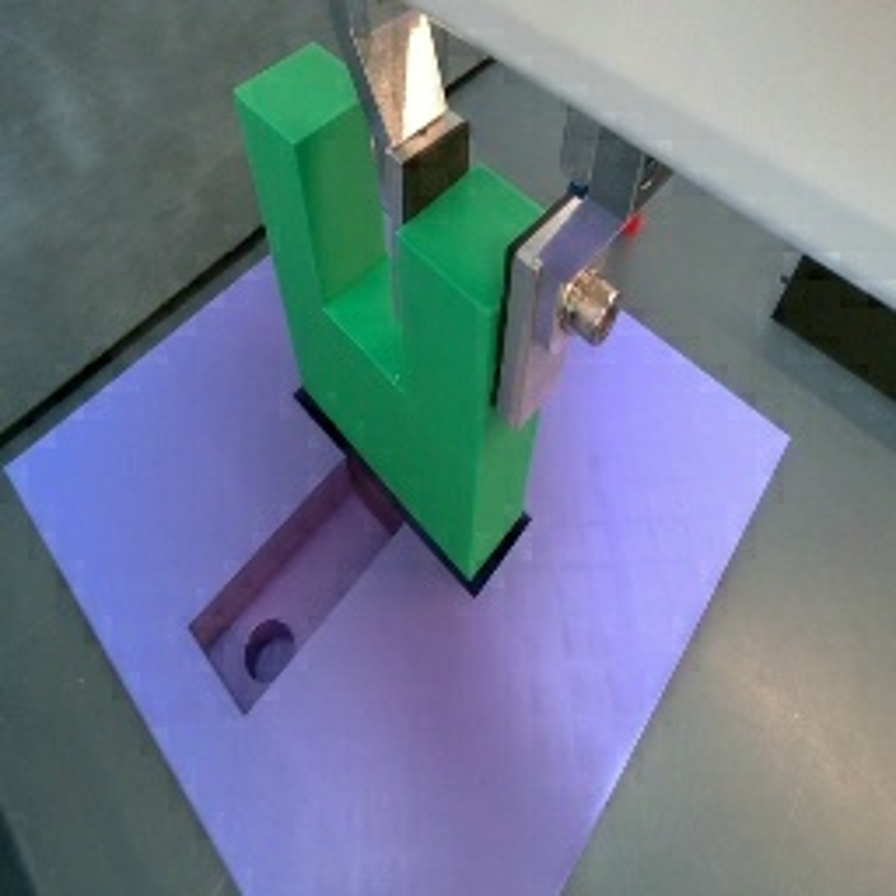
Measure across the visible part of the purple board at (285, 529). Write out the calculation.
True span ~ 24.1 cm
Opposite edges: (68, 421), (647, 710)
Span in the image = sqrt((647 - 68)**2 + (710 - 421)**2) = 647 px
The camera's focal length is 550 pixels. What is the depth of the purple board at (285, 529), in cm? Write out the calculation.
Distance from the camera = focal length * true span / span in the image = 550 * 24.1 / 647 = 20.5 cm
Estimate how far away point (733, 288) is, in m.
0.344
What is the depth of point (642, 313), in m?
0.334
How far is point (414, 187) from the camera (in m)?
0.135
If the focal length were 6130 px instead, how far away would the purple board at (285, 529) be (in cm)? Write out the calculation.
Distance from the camera = focal length * true span / span in the image = 6130 * 24.1 / 647 = 228.3 cm
